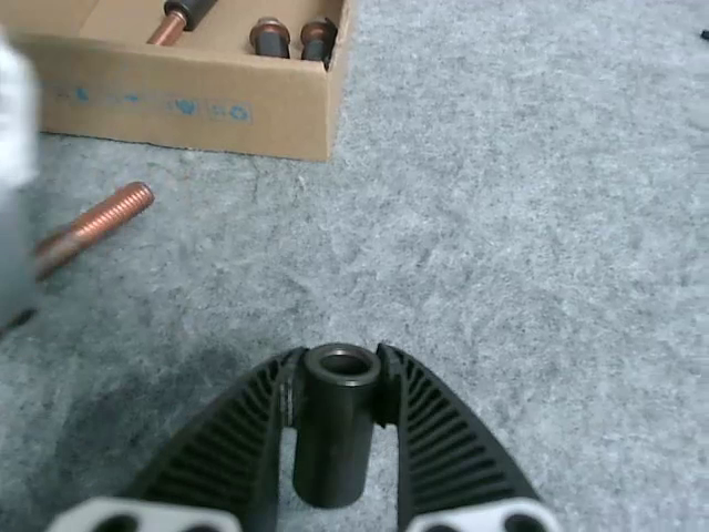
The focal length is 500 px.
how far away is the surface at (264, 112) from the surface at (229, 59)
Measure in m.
Best guess: 0.025 m.
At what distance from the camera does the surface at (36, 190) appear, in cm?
Looks like 21.9 cm.
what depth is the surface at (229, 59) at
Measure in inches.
Roughly 7.6 in.
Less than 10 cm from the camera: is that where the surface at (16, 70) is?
yes
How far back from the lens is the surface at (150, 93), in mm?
About 208 mm.
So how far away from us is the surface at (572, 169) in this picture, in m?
Estimated at 0.238 m.
